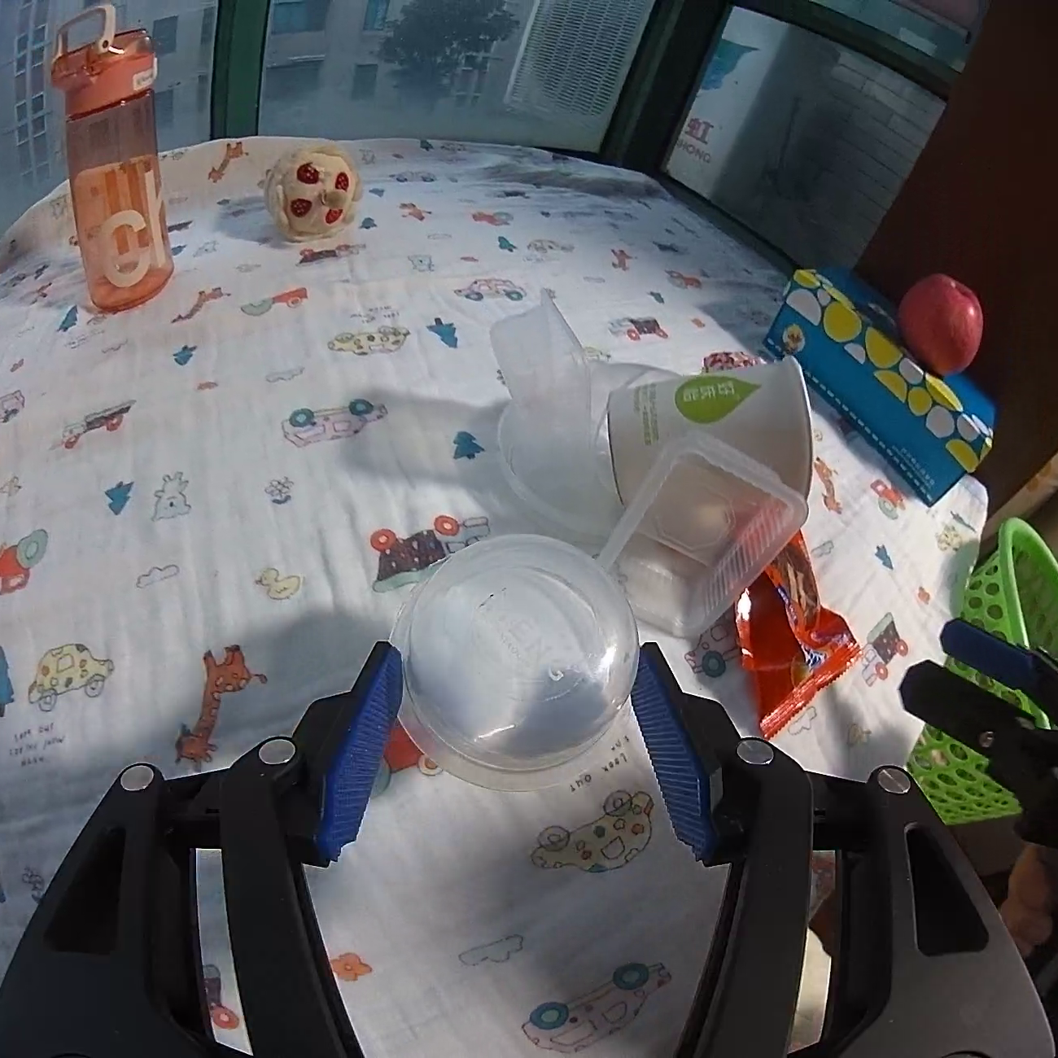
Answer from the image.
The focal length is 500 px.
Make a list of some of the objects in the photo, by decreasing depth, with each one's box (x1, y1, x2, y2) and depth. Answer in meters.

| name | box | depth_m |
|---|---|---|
| blue tissue box | [764, 269, 995, 505] | 0.327 |
| clear plastic container | [491, 291, 675, 548] | 0.244 |
| orange snack wrapper | [735, 533, 862, 738] | 0.185 |
| clear plastic container | [599, 432, 807, 637] | 0.182 |
| clear plastic container | [391, 536, 638, 790] | 0.125 |

